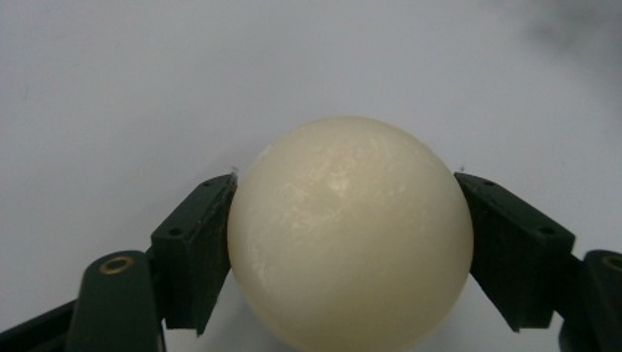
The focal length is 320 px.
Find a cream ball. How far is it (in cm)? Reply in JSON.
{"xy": [351, 229], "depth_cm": 7.2}
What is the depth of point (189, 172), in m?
0.14
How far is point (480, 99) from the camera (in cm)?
15.7
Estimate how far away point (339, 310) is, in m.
0.07
